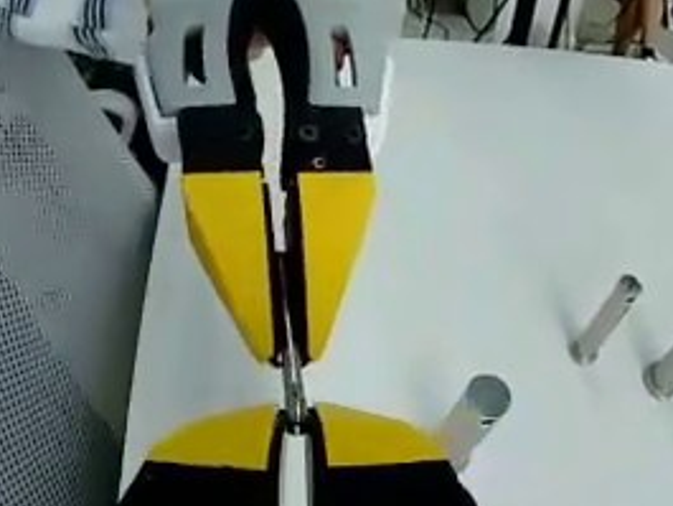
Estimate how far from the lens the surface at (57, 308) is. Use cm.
25.1 cm.
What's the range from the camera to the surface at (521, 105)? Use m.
It's 0.474 m away.
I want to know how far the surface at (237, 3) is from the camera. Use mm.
That's 160 mm.
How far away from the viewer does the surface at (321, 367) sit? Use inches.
About 10.8 in.
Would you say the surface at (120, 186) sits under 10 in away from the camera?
No.
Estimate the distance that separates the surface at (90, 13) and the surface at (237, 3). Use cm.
I get 10.5 cm.
